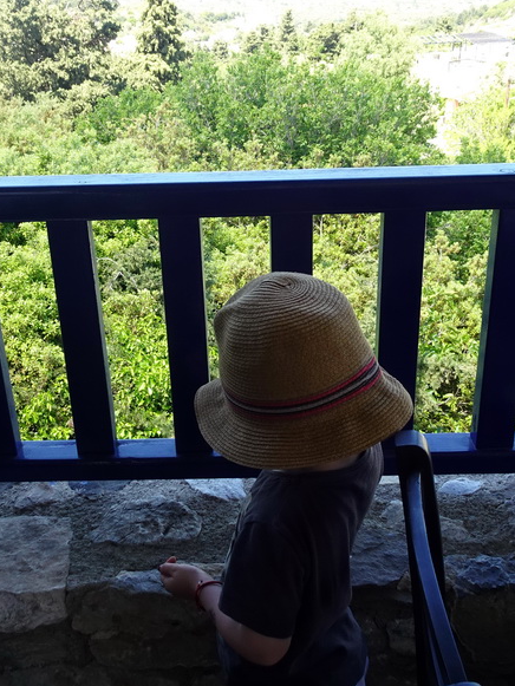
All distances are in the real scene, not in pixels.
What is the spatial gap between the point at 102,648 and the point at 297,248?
2.62 ft

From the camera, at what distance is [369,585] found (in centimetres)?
155

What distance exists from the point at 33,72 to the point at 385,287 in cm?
2412

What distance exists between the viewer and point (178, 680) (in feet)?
5.29

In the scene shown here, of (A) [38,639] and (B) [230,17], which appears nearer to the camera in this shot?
(A) [38,639]

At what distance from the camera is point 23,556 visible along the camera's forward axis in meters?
1.64

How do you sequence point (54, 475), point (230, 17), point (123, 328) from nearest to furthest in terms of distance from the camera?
point (54, 475), point (123, 328), point (230, 17)

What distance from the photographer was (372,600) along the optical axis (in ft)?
5.15

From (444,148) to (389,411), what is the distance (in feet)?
80.8

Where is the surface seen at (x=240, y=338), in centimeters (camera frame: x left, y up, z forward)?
(2, 1, 110)

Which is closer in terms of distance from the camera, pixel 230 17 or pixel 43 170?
pixel 43 170

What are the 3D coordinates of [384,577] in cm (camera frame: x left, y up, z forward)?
(-22, -41, 157)

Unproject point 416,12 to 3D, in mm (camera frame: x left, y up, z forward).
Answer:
(-5003, 10443, 27720)

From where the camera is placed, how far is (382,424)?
44.6 inches

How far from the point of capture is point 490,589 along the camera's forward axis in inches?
62.0

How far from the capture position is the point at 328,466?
1169 millimetres

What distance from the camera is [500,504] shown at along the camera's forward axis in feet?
5.79

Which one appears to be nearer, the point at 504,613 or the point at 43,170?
the point at 504,613

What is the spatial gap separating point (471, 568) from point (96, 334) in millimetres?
804

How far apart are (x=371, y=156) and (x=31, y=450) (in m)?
21.8

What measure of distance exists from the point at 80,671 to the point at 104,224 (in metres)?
19.1

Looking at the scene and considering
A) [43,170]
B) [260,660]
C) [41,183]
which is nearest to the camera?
[260,660]

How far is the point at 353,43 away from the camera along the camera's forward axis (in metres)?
26.0
